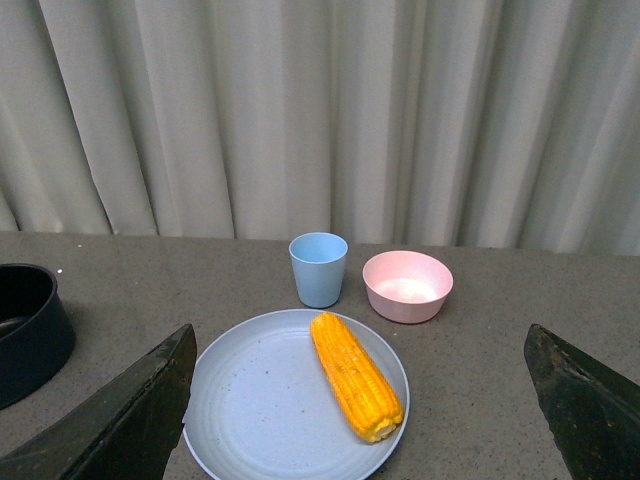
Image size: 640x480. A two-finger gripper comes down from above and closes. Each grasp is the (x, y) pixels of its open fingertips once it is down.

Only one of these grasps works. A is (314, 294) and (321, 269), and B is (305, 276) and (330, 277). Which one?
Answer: A

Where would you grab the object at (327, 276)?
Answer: [[285, 275], [350, 278]]

